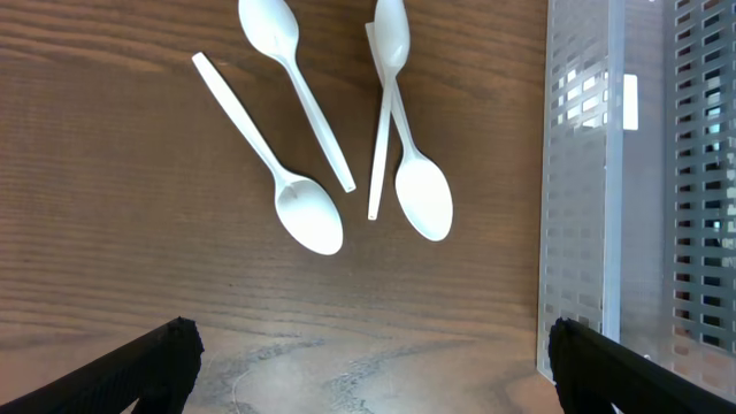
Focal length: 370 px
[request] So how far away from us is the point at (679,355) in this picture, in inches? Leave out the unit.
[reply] 11.1
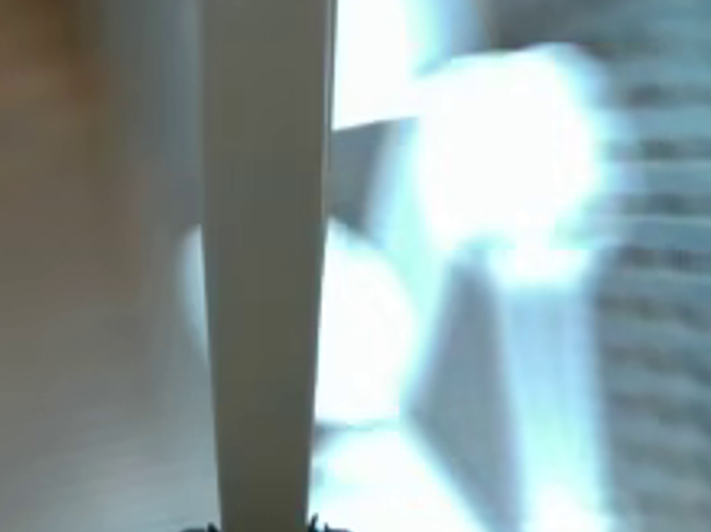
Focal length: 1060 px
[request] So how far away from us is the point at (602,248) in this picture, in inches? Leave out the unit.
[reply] 11.9
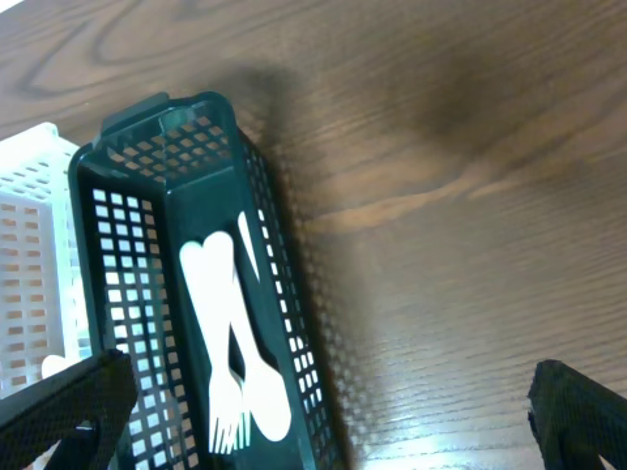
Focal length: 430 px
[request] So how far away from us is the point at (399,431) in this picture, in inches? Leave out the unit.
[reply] 11.1
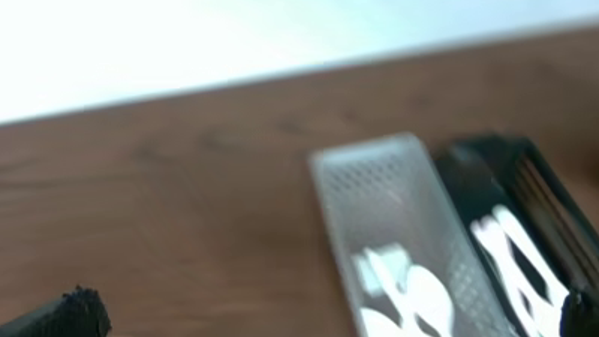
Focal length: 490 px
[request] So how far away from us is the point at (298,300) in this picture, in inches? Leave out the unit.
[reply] 21.3
